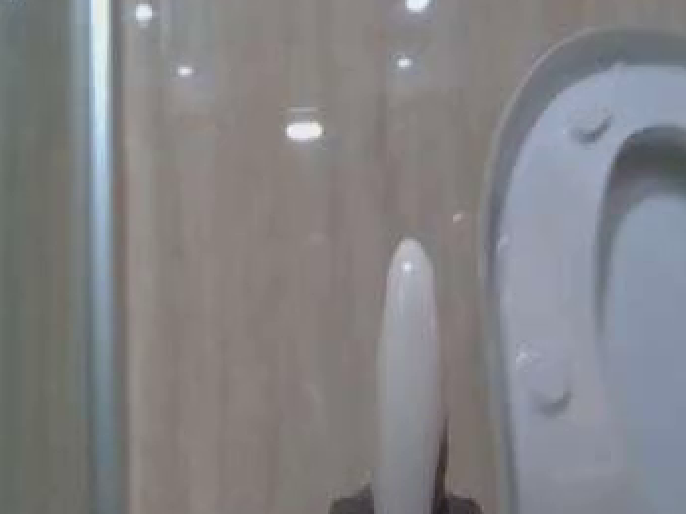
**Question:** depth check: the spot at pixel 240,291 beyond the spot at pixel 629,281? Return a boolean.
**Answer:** True

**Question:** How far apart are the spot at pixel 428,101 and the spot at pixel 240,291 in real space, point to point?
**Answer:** Roughly 32cm in a straight line.

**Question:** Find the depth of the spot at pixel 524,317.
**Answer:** 52cm or so.

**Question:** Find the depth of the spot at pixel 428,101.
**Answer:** Maybe 88cm.

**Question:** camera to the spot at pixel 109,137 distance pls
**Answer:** It's roughly 83cm from the lens.

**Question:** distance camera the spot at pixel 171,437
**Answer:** Estimated at 76cm.

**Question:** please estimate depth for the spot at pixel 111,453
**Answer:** About 75cm.

